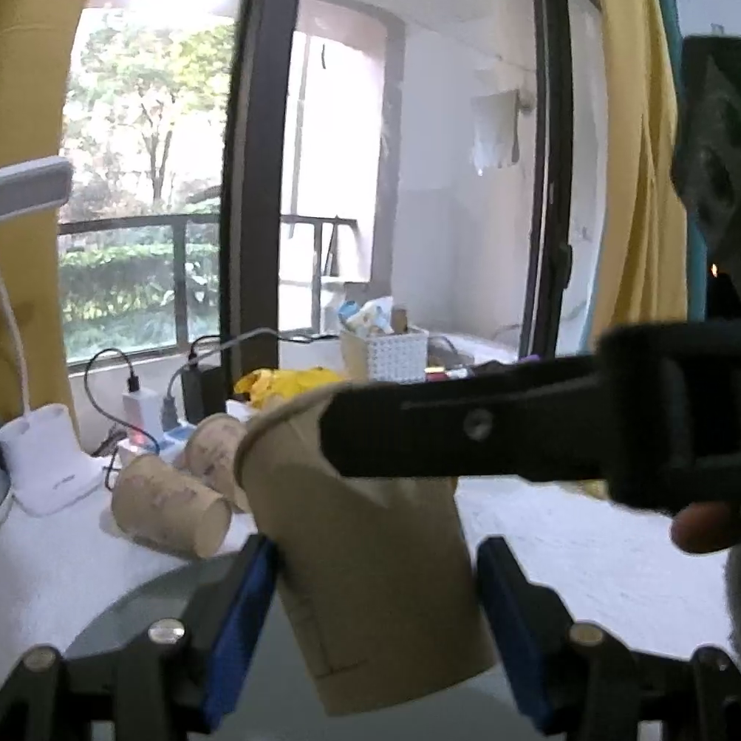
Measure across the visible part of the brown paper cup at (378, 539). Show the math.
Actual size ≈ 4.9 cm
Edges: (282, 575), (457, 511)
Apparent size = √((457 - 282)² + (575 - 511)²) = 186 px
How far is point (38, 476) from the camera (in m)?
0.370
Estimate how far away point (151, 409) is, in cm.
44.2
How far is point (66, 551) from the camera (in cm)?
31.1
